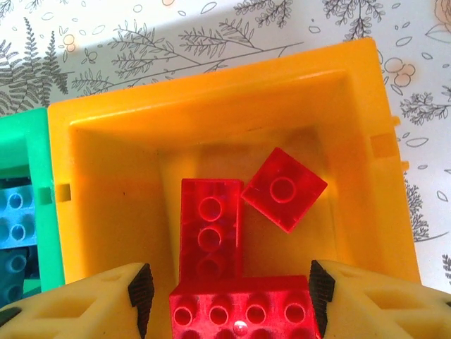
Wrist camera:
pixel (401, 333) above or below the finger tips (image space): Below.
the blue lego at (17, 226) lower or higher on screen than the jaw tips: Higher.
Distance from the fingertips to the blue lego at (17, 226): 12 cm.
